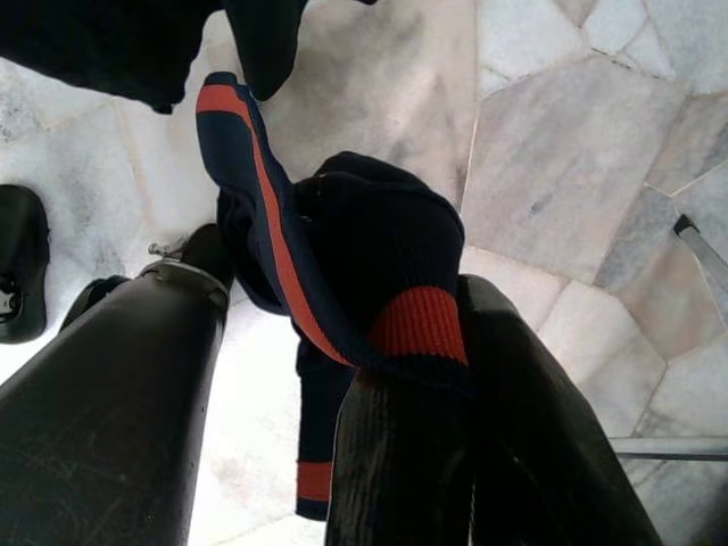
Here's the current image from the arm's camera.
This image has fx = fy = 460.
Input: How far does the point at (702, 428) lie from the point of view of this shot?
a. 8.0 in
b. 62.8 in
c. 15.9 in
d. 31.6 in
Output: d
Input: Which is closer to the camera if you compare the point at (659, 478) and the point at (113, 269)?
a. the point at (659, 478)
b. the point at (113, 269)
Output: b
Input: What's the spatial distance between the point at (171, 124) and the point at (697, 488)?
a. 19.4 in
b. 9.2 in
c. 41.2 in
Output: c
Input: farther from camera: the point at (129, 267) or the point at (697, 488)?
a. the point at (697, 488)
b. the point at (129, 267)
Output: a
